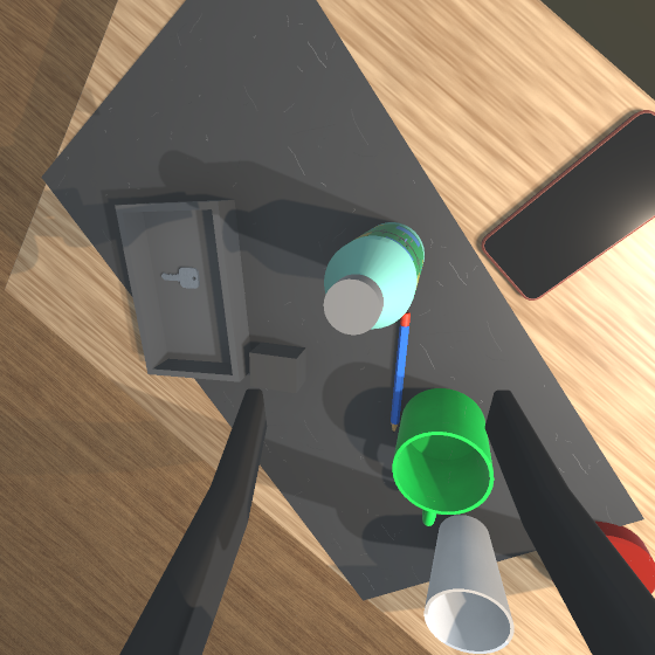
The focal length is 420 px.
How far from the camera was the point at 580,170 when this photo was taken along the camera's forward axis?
1.014 ft

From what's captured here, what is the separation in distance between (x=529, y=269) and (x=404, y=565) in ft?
1.160

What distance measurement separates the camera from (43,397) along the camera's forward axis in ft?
5.301

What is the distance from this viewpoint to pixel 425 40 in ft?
1.036

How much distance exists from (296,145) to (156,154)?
0.461ft

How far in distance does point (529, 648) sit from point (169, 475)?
1.387m

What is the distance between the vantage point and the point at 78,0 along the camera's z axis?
1103 mm

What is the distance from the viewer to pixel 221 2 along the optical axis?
34.2 centimetres

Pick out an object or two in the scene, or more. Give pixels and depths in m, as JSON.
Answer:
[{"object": "tray", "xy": [177, 310], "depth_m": 0.444}, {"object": "cup", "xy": [470, 573], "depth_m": 0.360}, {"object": "mug", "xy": [442, 459], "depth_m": 0.417}, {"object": "bottle", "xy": [381, 268], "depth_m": 0.237}, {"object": "pencil", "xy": [400, 370], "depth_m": 0.394}, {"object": "key", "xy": [185, 277], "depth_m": 0.425}]

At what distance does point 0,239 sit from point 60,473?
951 millimetres

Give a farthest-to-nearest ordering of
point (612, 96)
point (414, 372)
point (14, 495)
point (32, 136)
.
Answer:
point (14, 495) > point (32, 136) > point (414, 372) > point (612, 96)

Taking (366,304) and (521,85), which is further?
(521,85)

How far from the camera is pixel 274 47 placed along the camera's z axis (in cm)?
34.2

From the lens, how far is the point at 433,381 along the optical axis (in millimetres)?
398

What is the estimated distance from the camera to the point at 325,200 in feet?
1.215

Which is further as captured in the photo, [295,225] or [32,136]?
[32,136]

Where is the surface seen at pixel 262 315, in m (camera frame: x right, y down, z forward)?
(-0.065, -0.012, 0.423)

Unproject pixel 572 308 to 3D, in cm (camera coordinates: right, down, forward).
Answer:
(20.3, -1.6, 34.8)
